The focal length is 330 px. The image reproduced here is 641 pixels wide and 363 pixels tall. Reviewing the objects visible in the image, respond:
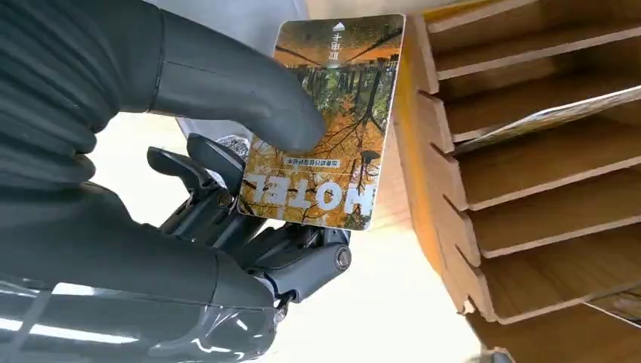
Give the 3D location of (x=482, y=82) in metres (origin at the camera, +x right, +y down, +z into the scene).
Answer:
(0.099, -0.062, 0.200)

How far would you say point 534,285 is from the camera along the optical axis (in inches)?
6.18

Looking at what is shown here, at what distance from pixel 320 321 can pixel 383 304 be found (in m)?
0.060

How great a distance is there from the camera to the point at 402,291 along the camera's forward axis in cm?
29.6

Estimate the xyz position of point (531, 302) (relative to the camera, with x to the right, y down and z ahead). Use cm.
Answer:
(9.7, 5.5, 15.0)

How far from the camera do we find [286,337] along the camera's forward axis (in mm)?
297

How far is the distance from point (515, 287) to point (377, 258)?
128mm

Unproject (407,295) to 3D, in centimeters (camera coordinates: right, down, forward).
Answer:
(7.9, 10.2, 29.8)

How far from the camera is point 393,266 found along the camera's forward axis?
28.3 centimetres

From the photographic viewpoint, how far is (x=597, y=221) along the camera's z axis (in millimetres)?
144

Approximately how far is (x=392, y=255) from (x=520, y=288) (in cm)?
12.7

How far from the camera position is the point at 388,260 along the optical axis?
0.918 feet

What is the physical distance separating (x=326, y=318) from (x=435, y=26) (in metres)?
0.247

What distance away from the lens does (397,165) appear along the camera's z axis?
0.805 ft

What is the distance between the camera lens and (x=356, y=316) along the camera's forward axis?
299 mm

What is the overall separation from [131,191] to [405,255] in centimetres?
22.0

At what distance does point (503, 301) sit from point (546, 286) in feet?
0.072

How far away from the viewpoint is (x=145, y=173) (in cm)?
22.6
